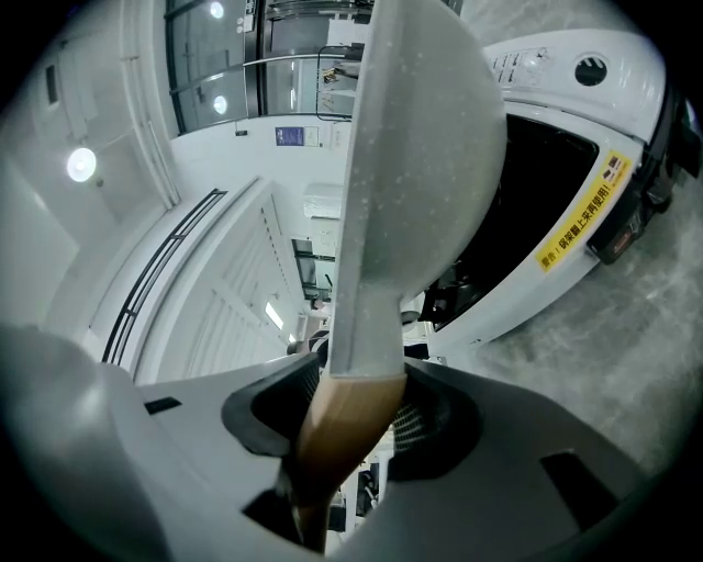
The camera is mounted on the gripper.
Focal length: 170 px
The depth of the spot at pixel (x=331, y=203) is 2.5 m.
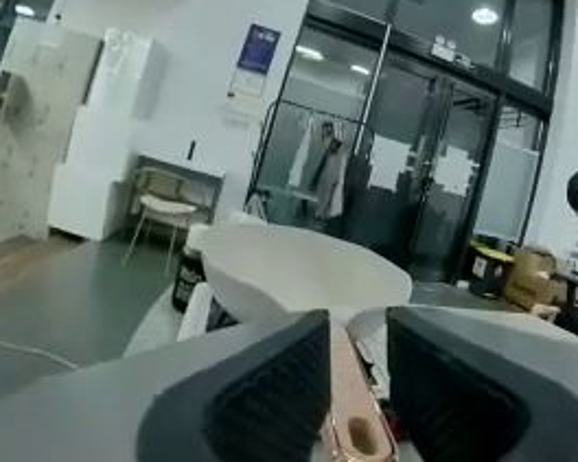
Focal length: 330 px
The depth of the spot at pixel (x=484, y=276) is 3.2 m.
